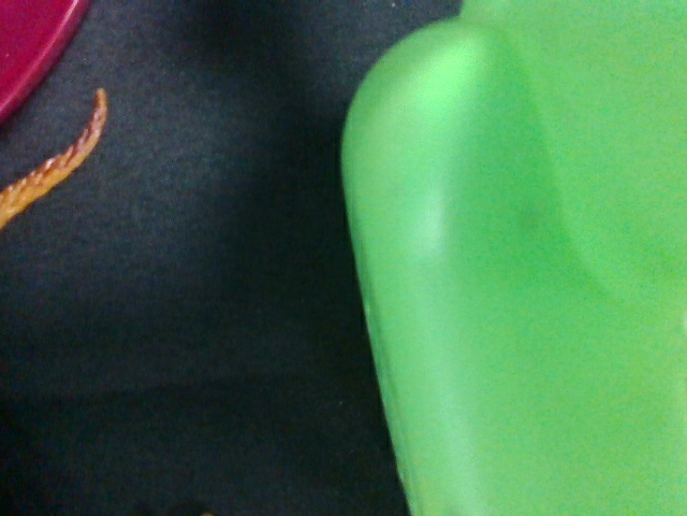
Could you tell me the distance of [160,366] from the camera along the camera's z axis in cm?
15.4

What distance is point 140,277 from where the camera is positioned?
15.4 cm

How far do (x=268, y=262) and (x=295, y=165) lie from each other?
0.024 m

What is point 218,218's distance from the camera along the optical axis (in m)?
0.153

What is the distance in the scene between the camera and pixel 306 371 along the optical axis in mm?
153

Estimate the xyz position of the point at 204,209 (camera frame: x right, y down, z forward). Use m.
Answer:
(-0.033, -0.012, 0.153)

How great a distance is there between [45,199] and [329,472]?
0.092m

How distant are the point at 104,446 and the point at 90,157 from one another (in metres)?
0.068

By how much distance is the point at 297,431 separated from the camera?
153 mm

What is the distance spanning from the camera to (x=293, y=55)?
6.02 inches

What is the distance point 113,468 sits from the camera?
15.4cm

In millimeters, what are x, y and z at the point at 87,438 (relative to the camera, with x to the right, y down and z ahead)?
(-60, 42, 154)

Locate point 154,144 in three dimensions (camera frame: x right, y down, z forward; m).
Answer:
(-0.045, -0.027, 0.154)

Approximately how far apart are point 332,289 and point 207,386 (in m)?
0.037

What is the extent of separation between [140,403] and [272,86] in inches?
3.16

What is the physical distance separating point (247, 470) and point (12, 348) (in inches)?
2.44

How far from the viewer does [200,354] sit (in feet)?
0.504

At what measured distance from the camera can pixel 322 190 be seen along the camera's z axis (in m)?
0.153
